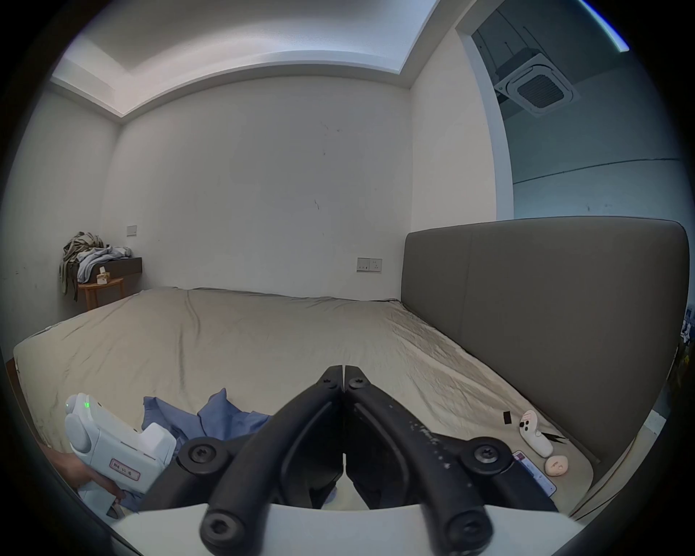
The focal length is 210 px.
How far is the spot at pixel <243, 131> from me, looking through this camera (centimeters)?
118.9 cm
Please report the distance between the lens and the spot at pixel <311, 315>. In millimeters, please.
1055 mm
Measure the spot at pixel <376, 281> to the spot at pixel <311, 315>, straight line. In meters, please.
0.593 m
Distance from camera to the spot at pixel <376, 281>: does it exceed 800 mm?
Yes
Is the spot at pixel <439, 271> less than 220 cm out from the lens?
Yes
